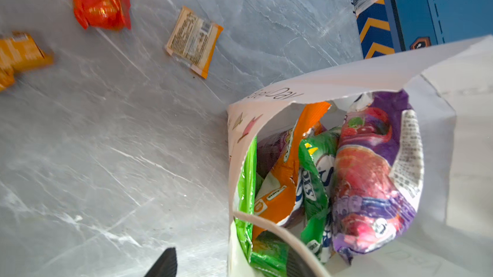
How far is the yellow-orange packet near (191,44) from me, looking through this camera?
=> Approximately 33.8 cm.
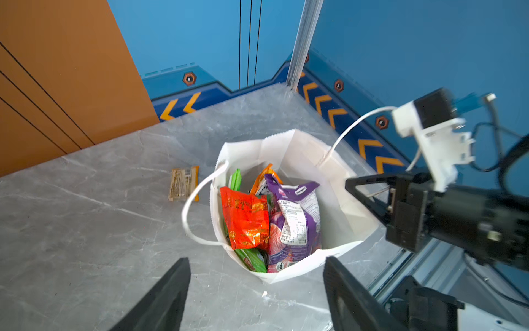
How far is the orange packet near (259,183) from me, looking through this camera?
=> Approximately 32.9 cm.
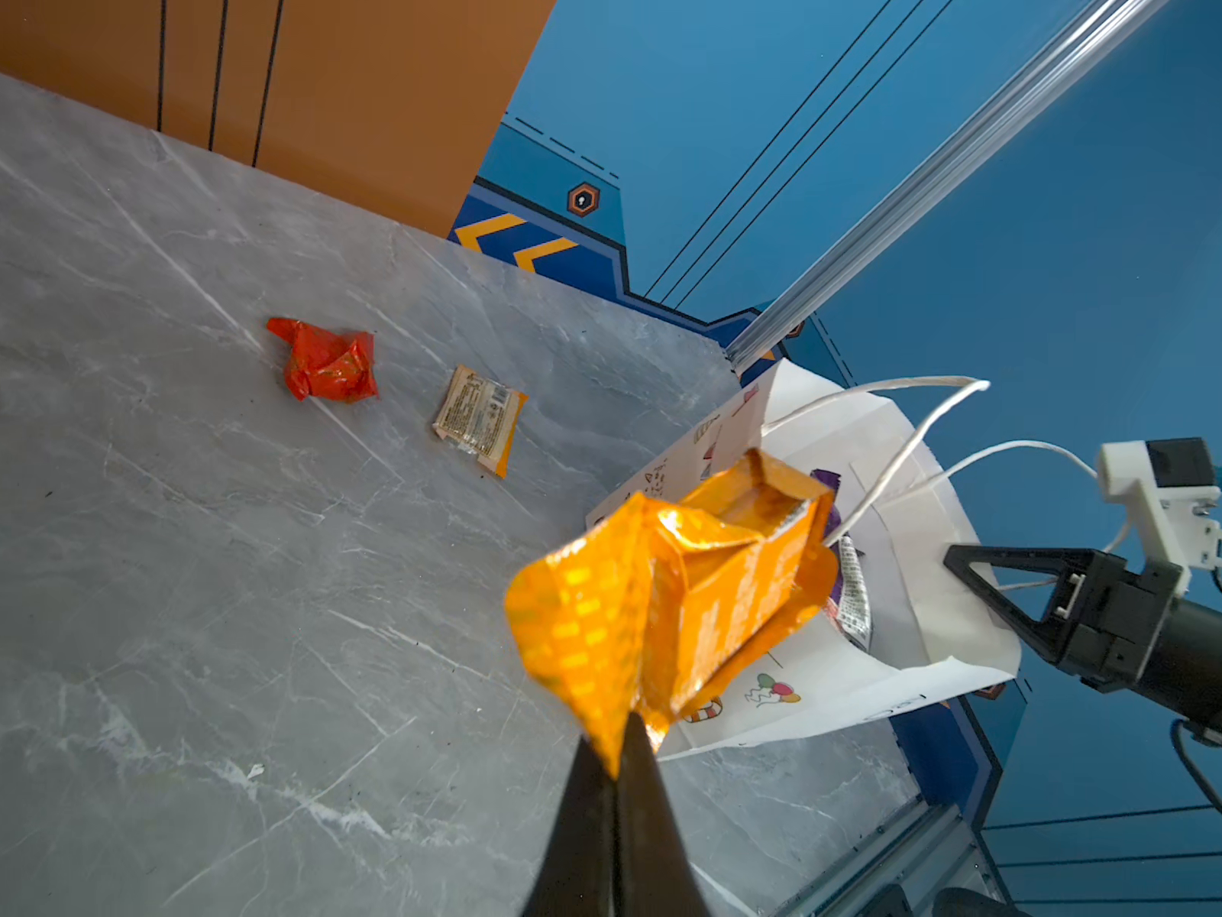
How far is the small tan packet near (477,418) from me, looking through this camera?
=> Approximately 50.2 cm.
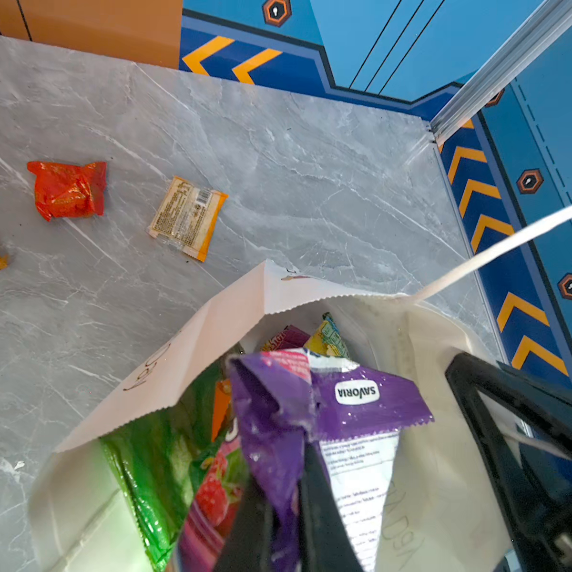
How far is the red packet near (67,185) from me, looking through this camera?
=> Approximately 37.3 cm.
